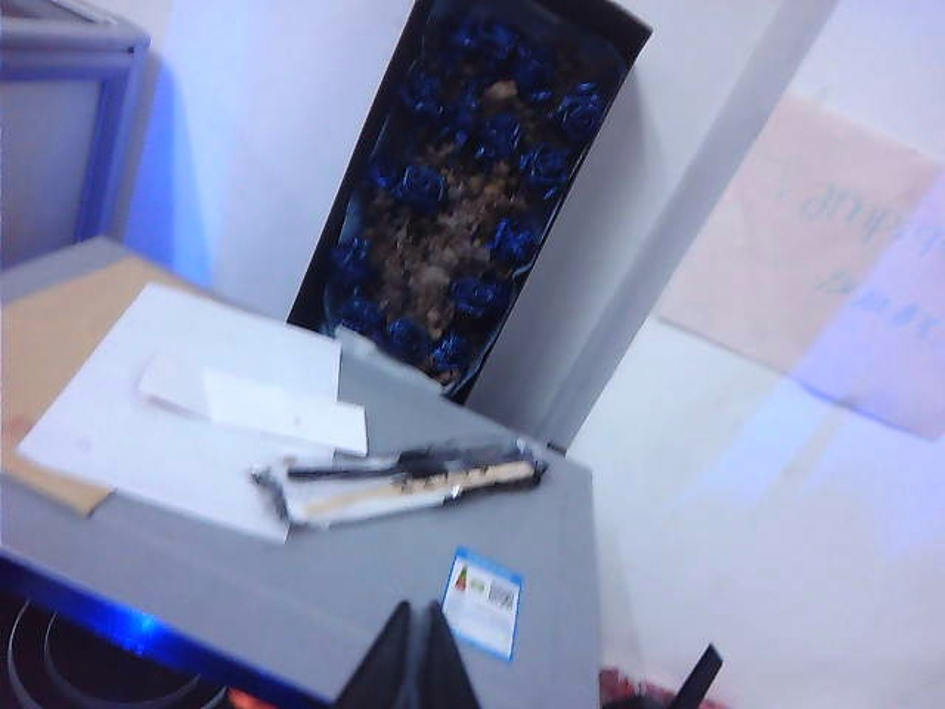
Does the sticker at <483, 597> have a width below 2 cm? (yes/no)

No.

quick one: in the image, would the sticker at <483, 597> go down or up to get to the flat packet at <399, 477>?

Up.

